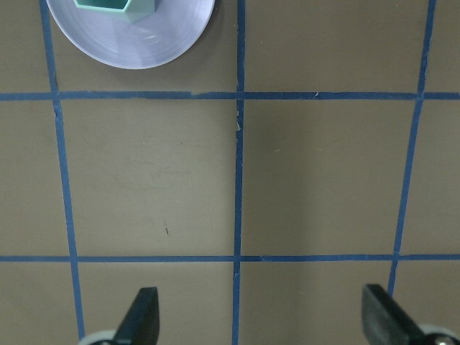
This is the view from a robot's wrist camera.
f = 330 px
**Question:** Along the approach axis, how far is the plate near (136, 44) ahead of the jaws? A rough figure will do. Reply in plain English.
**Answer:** The approach-axis offset between the TCP and the plate is 0.28 meters.

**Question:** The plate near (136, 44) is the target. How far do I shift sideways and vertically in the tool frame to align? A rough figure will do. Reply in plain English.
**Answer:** To line the gripper up with the plate near (136, 44) in its own frame, it should move 0.13 meters to the left and 0.19 meters up.

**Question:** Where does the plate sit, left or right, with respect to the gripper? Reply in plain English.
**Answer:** In the photo, the plate is found to the left of the gripper.

